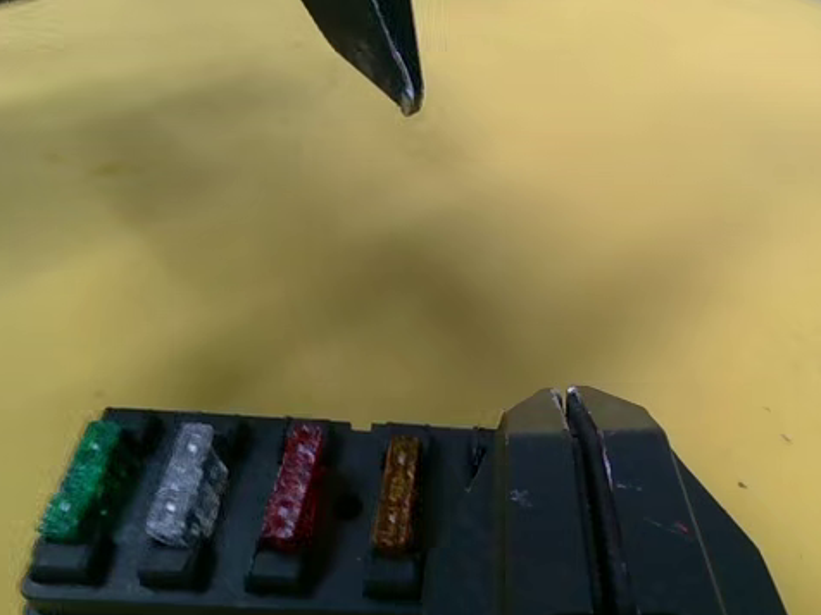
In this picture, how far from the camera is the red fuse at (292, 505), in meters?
0.107 meters
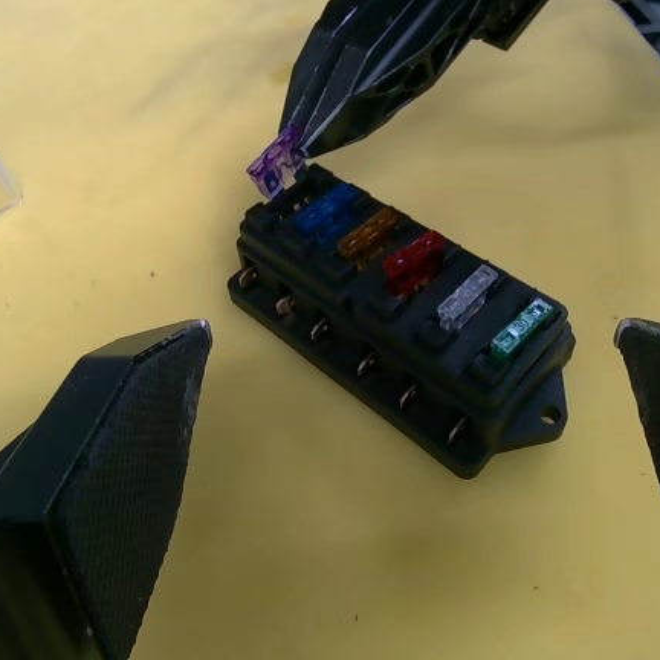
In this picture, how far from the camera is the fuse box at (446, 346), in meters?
0.150 meters
